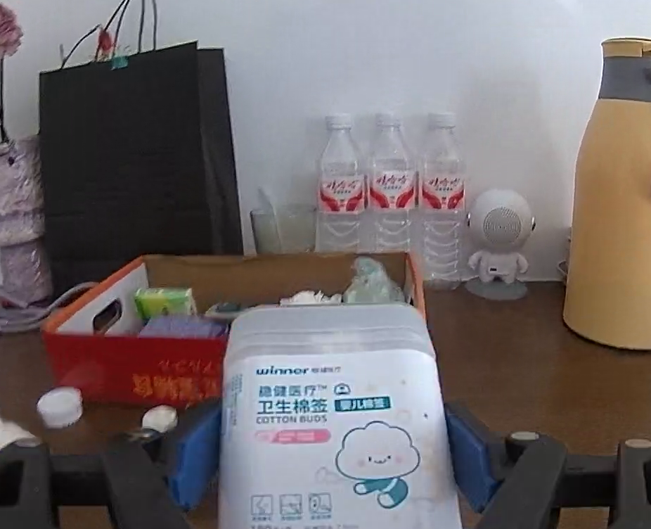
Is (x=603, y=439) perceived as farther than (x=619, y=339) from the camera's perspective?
No

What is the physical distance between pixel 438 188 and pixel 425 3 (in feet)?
0.810

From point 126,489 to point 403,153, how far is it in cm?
60.6

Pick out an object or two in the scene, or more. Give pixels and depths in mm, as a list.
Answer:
- green packet (164, 303): 560 mm
- yellow jug (630, 201): 439 mm
- counter (578, 398): 399 mm
- cotton-bud pack (335, 419): 122 mm
- box (101, 377): 417 mm

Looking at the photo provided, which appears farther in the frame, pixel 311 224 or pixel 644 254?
pixel 311 224

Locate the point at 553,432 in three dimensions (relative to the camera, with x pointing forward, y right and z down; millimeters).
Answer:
(357, 174, 128)

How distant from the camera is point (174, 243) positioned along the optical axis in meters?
0.627

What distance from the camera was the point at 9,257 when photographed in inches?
26.77

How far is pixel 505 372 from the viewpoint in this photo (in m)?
0.454

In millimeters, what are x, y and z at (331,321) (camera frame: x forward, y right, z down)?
(145, 2, 16)

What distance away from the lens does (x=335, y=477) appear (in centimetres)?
11.3

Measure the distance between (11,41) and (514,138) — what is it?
0.668 m

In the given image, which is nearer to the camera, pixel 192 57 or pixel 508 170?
pixel 192 57

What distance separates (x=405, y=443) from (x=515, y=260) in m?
0.569

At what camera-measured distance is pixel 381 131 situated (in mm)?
642

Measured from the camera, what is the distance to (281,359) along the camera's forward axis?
0.133 m

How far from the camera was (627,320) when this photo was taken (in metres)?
0.463

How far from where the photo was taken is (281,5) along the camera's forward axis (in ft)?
2.082
